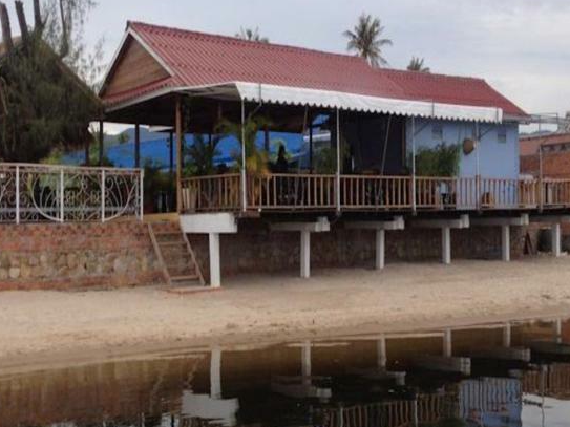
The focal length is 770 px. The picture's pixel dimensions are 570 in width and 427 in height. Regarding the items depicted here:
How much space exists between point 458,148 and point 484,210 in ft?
6.16

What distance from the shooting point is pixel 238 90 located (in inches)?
617

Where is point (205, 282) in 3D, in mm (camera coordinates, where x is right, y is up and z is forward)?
(-1771, -1538, 17082)

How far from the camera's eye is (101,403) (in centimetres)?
870

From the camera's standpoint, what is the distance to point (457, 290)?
17569 mm

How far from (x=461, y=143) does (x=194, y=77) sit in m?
8.50

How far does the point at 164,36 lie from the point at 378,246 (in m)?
7.93

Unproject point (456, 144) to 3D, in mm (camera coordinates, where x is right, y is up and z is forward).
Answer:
(4823, 1957, 22218)

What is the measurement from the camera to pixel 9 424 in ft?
25.7

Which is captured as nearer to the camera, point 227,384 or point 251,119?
point 227,384

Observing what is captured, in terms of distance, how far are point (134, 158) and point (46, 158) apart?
2755 millimetres

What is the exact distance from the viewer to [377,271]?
1972cm

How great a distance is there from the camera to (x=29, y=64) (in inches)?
672

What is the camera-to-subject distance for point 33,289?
48.7 ft

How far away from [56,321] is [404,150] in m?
12.1

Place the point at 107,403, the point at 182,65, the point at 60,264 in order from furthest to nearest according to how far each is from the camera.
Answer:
the point at 182,65 > the point at 60,264 > the point at 107,403

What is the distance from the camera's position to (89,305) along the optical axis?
45.8 ft

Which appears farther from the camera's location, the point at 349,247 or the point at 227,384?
the point at 349,247

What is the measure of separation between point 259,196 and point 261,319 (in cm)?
334

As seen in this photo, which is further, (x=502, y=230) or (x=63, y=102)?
(x=502, y=230)

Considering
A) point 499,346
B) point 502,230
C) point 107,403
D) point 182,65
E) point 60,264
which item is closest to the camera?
point 107,403

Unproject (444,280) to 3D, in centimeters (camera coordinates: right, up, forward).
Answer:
(385, -163, 1898)

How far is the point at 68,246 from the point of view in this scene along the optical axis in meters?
15.4
